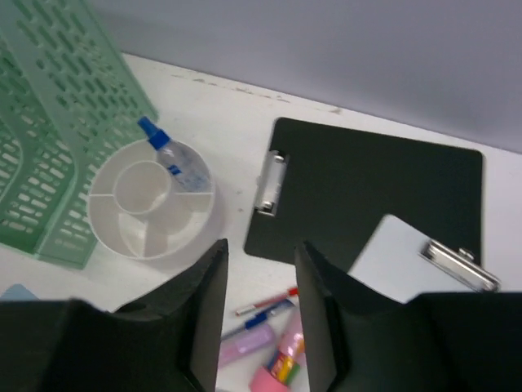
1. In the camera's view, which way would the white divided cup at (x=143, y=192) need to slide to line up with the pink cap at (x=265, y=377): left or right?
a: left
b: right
b
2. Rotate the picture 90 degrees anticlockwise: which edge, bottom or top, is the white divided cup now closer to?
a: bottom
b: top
a
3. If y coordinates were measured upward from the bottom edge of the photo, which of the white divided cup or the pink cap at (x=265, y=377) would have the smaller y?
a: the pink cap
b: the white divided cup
a
